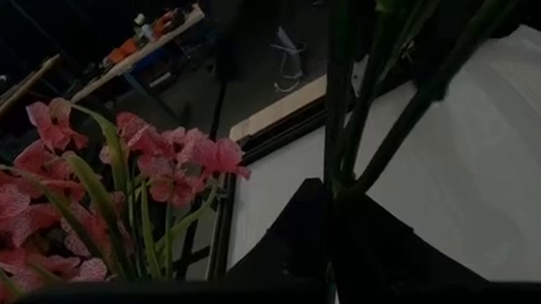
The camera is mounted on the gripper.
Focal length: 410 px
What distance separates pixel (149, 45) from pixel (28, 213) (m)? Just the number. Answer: 3.01
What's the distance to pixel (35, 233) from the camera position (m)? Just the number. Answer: 0.20
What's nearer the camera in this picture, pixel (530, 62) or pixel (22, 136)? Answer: pixel (530, 62)
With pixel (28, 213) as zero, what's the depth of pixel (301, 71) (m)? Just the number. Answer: 2.76
